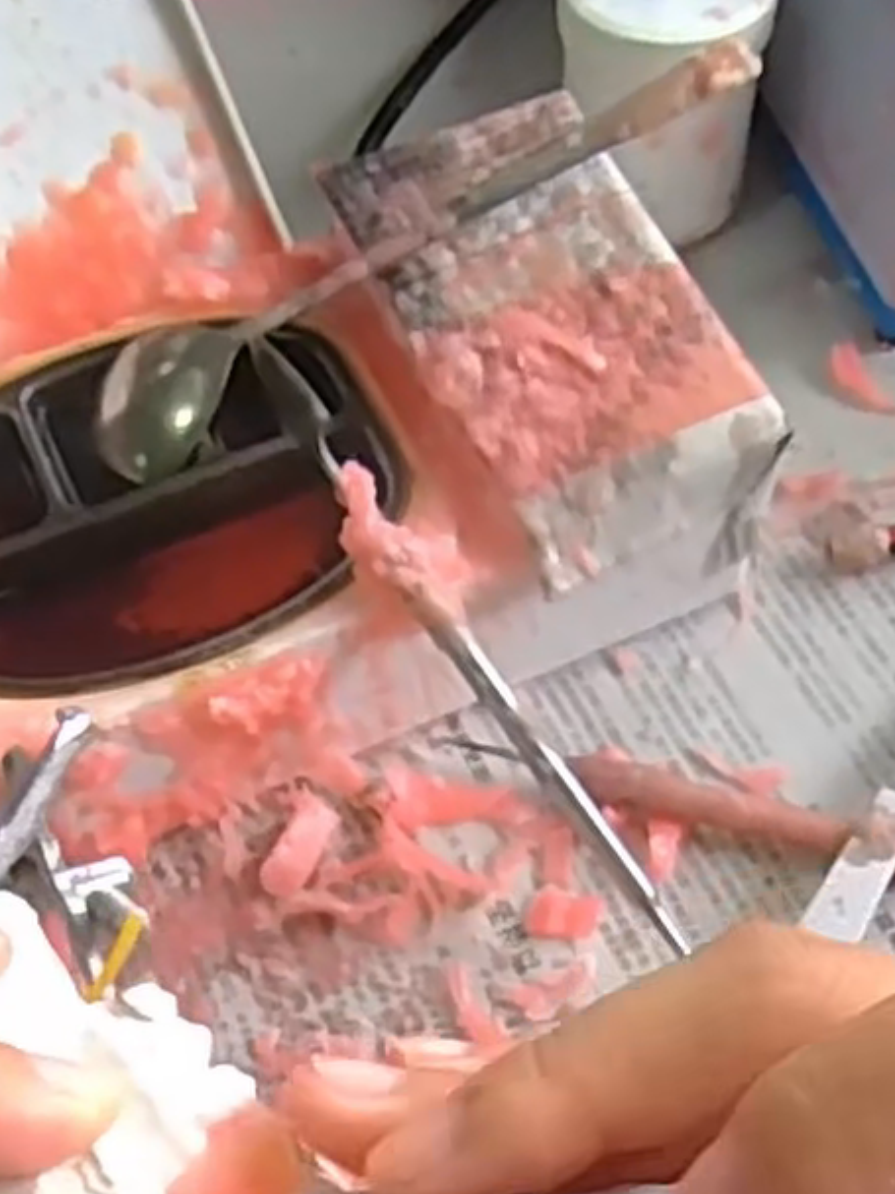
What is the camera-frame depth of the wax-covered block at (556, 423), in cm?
34.4
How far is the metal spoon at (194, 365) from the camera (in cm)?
32.7
